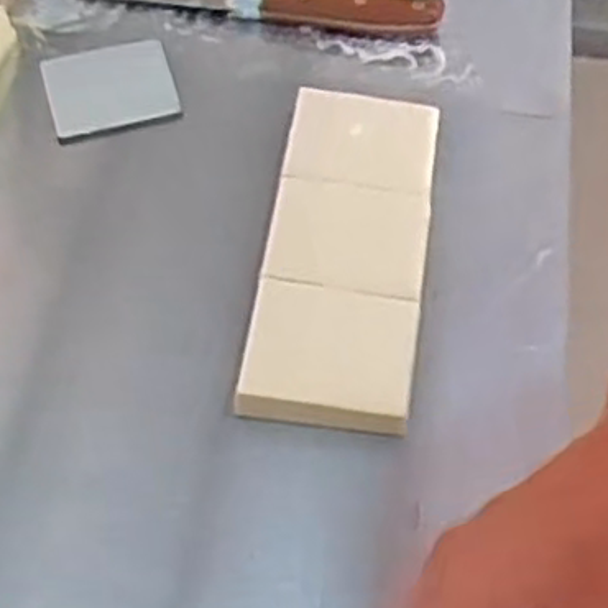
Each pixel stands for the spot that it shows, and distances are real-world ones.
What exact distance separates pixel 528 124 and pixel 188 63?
0.24 m

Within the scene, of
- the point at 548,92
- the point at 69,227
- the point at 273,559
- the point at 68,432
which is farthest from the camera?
the point at 548,92

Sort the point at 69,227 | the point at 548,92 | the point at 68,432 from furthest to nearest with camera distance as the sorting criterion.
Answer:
the point at 548,92
the point at 69,227
the point at 68,432

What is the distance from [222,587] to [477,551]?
164mm

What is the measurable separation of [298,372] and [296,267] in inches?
2.81

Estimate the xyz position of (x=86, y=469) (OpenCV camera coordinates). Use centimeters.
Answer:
(-11.7, 8.9, 56.8)

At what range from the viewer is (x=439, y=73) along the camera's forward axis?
748 mm

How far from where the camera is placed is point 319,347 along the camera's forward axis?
580 mm

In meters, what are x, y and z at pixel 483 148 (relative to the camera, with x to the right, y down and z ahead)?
(0.119, -0.103, 0.705)

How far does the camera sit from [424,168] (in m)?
0.66

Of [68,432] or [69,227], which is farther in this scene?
[69,227]

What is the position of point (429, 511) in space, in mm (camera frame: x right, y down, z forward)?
(66, 109, 548)

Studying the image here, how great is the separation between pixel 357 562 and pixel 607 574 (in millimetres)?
177

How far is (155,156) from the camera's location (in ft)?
2.30

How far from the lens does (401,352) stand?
22.94 inches

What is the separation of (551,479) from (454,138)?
1.110ft

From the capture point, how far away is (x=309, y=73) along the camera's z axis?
756 millimetres

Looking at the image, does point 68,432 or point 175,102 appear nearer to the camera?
point 68,432

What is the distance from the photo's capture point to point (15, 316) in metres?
0.62

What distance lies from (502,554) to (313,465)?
0.586 ft

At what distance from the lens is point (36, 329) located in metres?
0.62

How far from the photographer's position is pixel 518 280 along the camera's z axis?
643 mm
